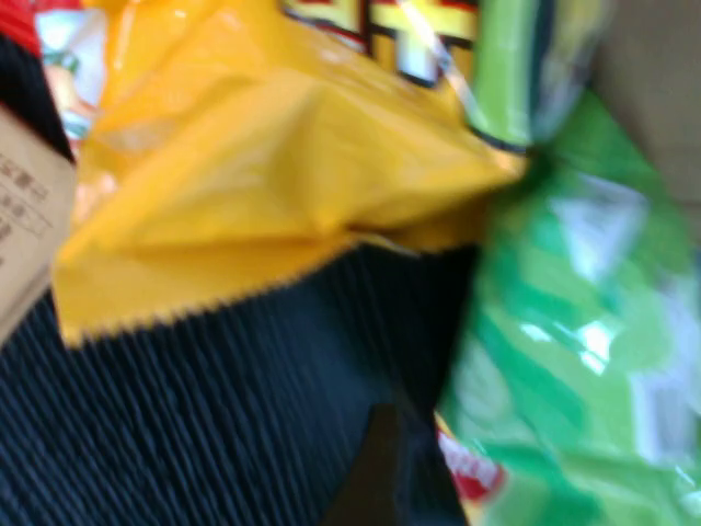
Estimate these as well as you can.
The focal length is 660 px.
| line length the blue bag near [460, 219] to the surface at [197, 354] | Blue bag not found. |
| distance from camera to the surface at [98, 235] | 11.6 cm. |
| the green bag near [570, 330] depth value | 15.7 cm. |
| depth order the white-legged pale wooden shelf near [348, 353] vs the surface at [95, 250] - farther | Not in view. |
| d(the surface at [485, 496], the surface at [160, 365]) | 11.4 cm. |
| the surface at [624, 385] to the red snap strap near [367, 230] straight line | Not found. |
